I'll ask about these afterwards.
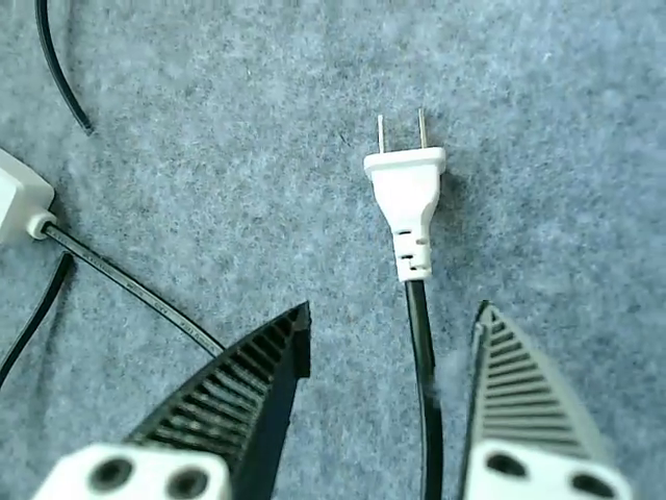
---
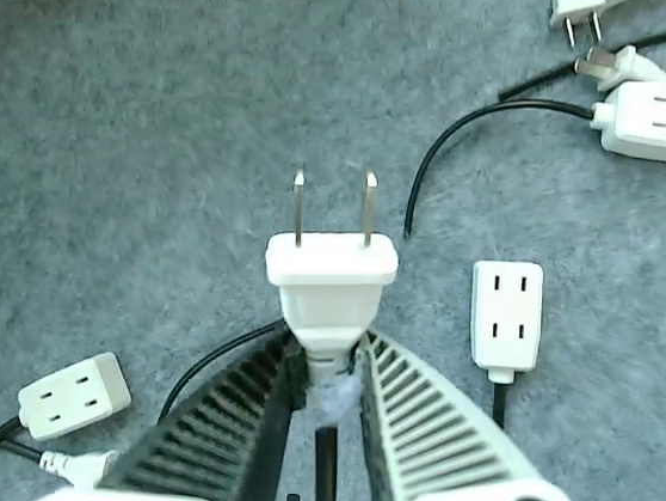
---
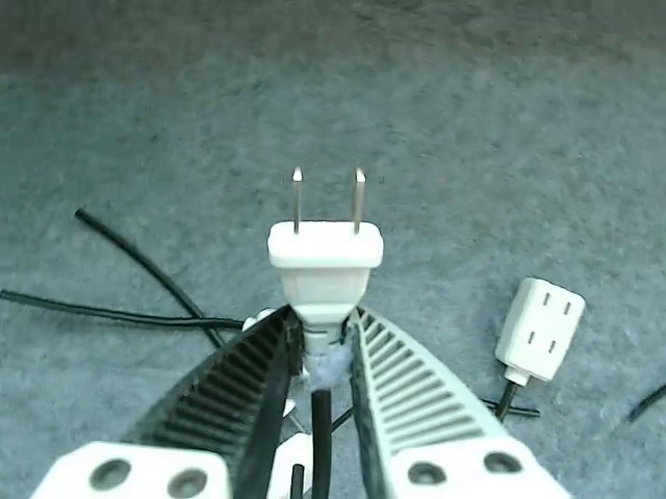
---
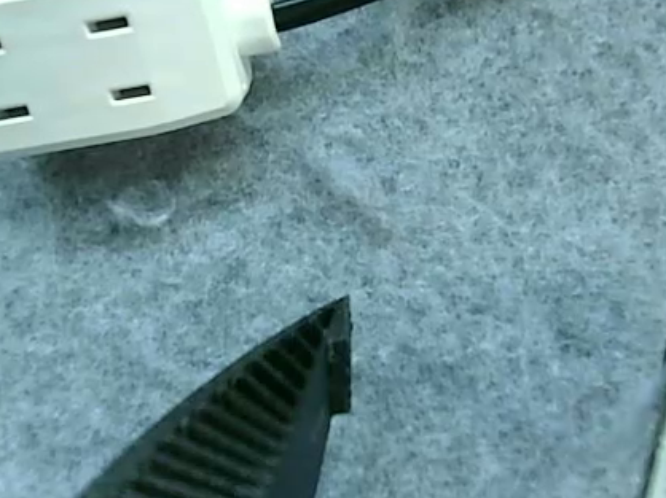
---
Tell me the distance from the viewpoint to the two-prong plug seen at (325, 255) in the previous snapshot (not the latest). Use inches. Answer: Roughly 4.2 in from the viewpoint.
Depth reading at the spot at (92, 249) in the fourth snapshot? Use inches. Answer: It's 7.8 in away.
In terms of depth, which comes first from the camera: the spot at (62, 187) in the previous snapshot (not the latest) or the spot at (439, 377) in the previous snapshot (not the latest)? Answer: The spot at (439, 377) in the previous snapshot (not the latest) is nearer.
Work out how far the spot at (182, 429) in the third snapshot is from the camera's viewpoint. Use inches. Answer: It's about 3.3 in away.
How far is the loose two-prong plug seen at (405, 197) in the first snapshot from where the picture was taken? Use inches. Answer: It's roughly 5.3 in from the lens.
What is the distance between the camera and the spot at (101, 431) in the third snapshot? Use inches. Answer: Close to 10.6 in.
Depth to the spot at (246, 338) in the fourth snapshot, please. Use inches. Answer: It's roughly 7.4 in from the lens.
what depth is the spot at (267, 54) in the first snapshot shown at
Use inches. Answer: Approximately 6.4 in.
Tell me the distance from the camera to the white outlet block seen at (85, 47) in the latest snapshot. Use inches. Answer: The white outlet block seen at (85, 47) in the latest snapshot sits about 6.2 in away.
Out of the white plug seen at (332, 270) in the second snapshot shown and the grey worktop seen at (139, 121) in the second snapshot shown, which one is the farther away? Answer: I'd go with the grey worktop.
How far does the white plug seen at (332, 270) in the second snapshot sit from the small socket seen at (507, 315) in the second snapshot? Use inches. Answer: Straight line: 6.6 in.
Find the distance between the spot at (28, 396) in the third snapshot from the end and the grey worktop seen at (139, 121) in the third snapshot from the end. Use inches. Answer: Just about 6.0 in.
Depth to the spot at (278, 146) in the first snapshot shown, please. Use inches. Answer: Looks like 6.4 in.
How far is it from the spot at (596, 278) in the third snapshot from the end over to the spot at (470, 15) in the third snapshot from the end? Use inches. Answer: My estimate is 5.7 in.
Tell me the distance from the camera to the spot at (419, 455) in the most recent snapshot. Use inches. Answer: Close to 7.2 in.
